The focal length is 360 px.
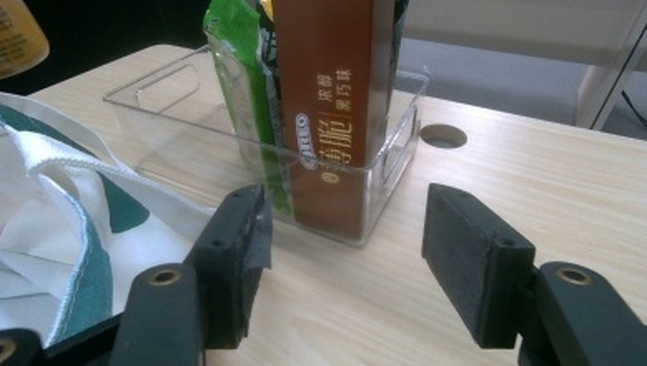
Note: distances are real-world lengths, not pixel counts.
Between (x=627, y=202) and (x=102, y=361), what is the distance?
39.0cm

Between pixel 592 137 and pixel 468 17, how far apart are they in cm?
120.9

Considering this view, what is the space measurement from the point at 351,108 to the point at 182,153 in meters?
0.187

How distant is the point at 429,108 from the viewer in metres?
0.441

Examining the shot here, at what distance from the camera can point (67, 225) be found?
0.935ft

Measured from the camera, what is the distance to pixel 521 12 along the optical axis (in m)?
1.314

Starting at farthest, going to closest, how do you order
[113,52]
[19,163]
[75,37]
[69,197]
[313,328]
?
[113,52] > [75,37] > [19,163] > [313,328] > [69,197]

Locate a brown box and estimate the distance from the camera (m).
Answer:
(331, 87), 0.202 m

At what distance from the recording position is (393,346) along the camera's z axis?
219 mm

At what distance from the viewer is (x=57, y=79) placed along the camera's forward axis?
115.2 cm

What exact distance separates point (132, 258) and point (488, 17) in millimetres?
1511

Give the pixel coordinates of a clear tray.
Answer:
(391, 153)

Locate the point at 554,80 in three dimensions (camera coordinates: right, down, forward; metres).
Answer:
(1.216, -0.539, 1.936)

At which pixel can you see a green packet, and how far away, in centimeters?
(243, 79), 23.2 centimeters

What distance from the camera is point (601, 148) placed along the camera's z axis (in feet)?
1.223

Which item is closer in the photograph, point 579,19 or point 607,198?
point 607,198

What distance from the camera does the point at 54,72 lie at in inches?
44.85

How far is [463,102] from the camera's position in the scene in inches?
70.35

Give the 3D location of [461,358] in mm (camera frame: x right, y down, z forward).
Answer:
(81, 103, 212)
